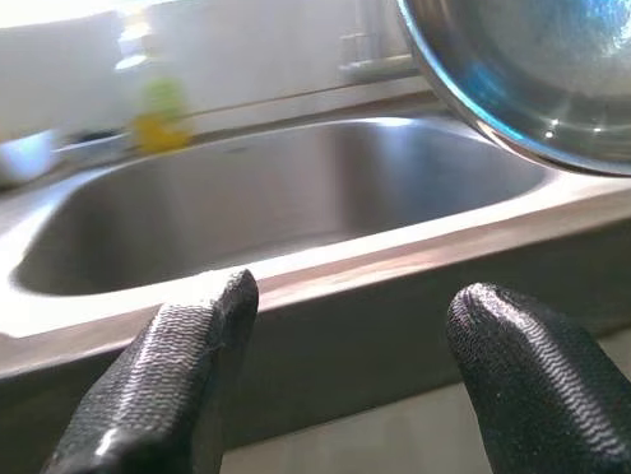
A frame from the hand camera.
> Report the depth value at the surface at (274, 268).
A) 19 inches
B) 29 inches
C) 12 inches
D) 44 inches
C) 12 inches
> Report the depth value at the surface at (54, 317).
A) 3 inches
B) 11 inches
C) 6 inches
D) 2 inches
B) 11 inches
> Report the depth value at the surface at (162, 147).
A) 29 inches
B) 161 inches
C) 90 inches
D) 51 inches
A) 29 inches
> Report the depth value at the surface at (369, 195).
A) 14 inches
B) 30 inches
C) 64 inches
D) 6 inches
B) 30 inches
> Report the depth value at the surface at (286, 152).
A) 135 inches
B) 64 inches
C) 30 inches
C) 30 inches
> Report the depth value at the surface at (490, 339). Give it in inches. No need to be exact.
3 inches.
> How far into the scene is the surface at (423, 161), counting from the camera?
A) 17 inches
B) 12 inches
C) 39 inches
D) 26 inches
D) 26 inches
> Estimate the true distance between the surface at (286, 152) and the surface at (423, 161).
A) 8 inches
B) 4 inches
A) 8 inches
